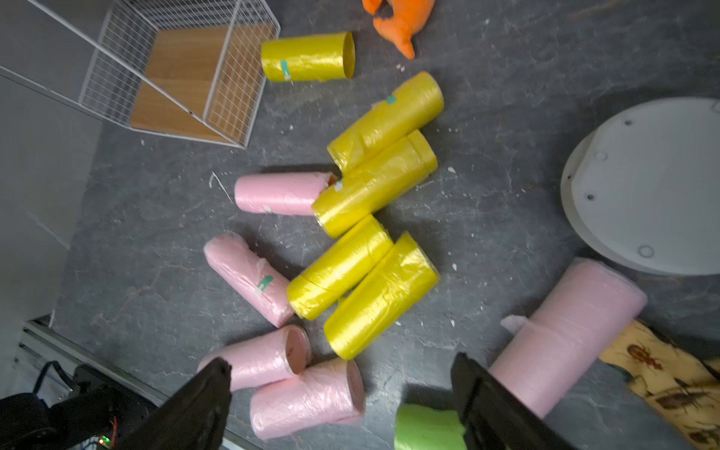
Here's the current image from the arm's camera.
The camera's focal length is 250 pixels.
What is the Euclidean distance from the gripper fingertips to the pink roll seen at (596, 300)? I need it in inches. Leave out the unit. 9.0
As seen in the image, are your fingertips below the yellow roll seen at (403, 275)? yep
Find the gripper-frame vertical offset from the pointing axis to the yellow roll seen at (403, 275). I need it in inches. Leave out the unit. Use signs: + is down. 2.6
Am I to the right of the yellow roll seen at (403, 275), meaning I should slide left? nope
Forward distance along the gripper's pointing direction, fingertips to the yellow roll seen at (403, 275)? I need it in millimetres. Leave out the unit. 141
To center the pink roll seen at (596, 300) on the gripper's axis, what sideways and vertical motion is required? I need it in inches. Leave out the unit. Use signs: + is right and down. (7.9, 2.1)
